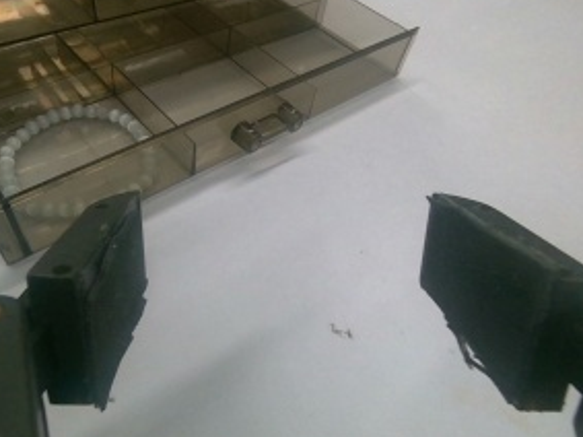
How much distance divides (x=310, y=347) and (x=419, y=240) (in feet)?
0.229

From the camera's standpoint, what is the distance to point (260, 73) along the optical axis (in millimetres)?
248

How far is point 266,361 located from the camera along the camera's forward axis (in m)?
0.141

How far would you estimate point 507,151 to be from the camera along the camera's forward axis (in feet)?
0.789

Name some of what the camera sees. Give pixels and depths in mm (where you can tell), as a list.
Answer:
- smoky plastic box (143, 62): 224 mm
- white bead bracelet (50, 145)

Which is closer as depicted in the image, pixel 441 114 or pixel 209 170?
pixel 209 170

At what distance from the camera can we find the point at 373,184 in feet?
0.675

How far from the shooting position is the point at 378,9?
33.5 cm

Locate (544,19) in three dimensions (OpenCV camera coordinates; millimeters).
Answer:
(196, -155, 372)

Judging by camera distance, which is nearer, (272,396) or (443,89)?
(272,396)

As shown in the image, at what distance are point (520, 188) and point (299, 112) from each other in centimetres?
11.0

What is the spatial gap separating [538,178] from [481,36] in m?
0.150

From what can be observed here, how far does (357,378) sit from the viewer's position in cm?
14.3

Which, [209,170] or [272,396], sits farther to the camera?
[209,170]

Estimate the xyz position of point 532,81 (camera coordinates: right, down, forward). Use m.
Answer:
(0.149, -0.086, 0.298)

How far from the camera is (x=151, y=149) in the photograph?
15.7 centimetres

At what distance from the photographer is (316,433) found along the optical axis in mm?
129

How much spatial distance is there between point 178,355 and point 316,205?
8.6 centimetres
